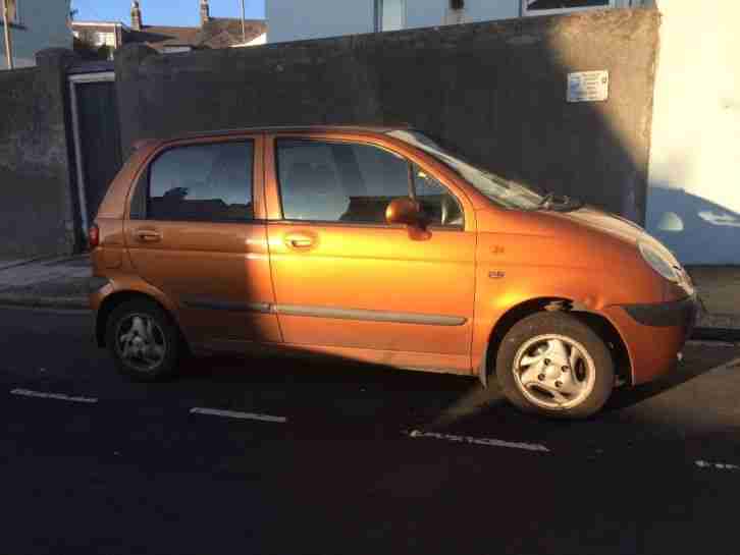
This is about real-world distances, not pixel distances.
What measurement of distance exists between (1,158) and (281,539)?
33.8 ft

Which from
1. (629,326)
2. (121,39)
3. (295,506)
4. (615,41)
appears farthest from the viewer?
(121,39)

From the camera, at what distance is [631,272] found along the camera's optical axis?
4.03m

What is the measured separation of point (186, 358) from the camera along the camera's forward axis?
532 cm

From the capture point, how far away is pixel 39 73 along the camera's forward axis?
10938 mm

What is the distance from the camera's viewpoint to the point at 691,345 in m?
5.77

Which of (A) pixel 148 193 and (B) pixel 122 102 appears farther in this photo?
(B) pixel 122 102

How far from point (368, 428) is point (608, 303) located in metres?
1.59

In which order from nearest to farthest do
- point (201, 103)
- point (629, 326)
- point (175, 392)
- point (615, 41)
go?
point (629, 326) → point (175, 392) → point (615, 41) → point (201, 103)

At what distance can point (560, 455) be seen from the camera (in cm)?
380

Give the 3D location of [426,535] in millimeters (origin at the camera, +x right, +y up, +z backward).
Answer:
(249, -1137, -3104)

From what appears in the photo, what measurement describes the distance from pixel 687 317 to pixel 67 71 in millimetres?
10042

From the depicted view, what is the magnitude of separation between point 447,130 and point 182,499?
20.5ft

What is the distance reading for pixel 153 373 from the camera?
207 inches

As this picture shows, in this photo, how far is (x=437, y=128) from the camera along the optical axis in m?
8.72

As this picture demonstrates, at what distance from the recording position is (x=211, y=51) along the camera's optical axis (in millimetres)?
9664

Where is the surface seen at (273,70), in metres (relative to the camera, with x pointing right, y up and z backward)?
(-1.28, 2.74, -9.33)

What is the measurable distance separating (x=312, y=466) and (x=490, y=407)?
131 cm

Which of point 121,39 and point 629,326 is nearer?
point 629,326

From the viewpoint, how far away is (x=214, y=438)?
4227 millimetres

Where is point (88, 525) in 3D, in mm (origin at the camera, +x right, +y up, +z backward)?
(-1315, -1160, -3283)

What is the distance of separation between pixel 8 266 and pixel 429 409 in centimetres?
847

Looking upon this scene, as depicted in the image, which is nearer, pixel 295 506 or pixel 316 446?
pixel 295 506
